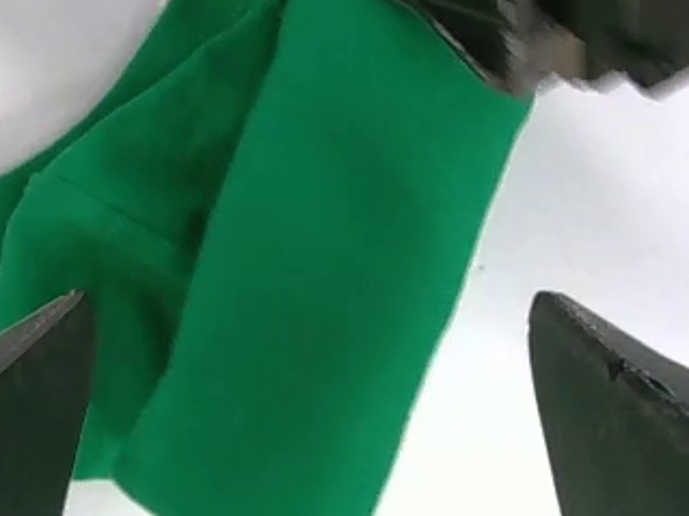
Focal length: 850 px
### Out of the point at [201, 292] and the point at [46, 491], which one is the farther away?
The point at [201, 292]

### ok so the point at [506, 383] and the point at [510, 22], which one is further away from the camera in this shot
The point at [506, 383]

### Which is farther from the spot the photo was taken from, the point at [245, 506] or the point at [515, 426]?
The point at [515, 426]

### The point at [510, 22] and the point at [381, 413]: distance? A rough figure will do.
10 centimetres

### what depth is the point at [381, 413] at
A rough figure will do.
20 centimetres

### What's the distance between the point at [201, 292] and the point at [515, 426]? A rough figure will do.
12 centimetres

